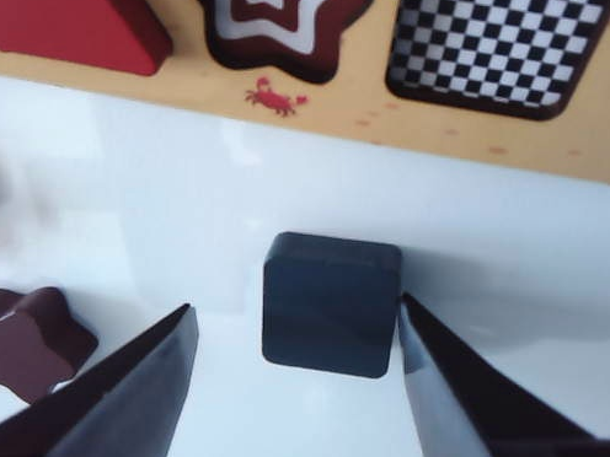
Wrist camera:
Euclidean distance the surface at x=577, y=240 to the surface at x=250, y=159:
7.9 cm
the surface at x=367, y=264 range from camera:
12.7 cm
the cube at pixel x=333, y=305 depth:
13.2 cm
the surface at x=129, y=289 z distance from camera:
15.6 cm
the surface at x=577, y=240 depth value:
12.8 cm
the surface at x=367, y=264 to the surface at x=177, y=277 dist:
5.4 cm
